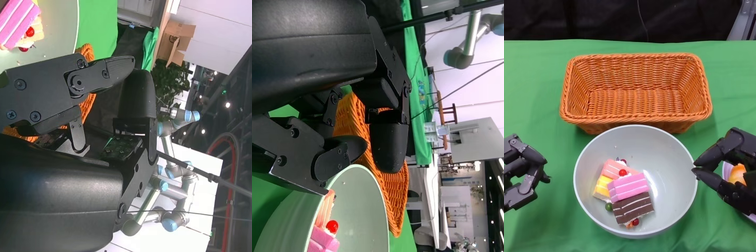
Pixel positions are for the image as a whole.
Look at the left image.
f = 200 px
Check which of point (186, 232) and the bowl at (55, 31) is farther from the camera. point (186, 232)
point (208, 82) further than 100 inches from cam yes
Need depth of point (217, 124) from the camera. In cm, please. 572.5
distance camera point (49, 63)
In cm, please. 10.0
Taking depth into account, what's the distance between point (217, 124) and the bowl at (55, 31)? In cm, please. 603.9
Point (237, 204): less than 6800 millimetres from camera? yes
